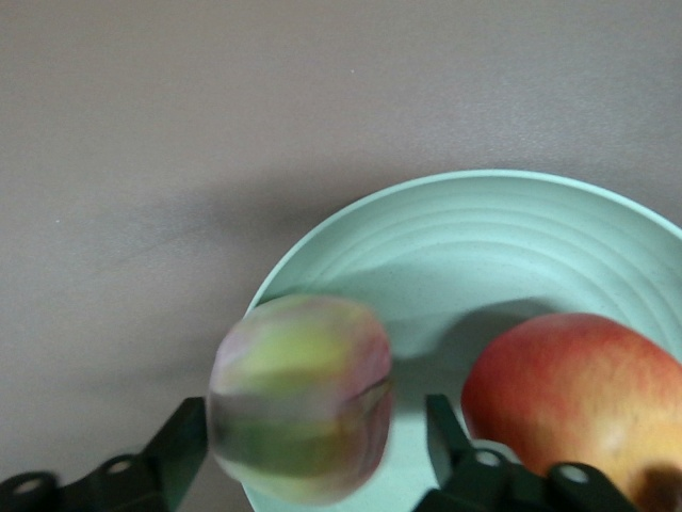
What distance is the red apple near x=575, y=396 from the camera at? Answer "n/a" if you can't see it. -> 5.0 inches
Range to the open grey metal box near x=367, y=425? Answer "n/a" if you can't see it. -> n/a
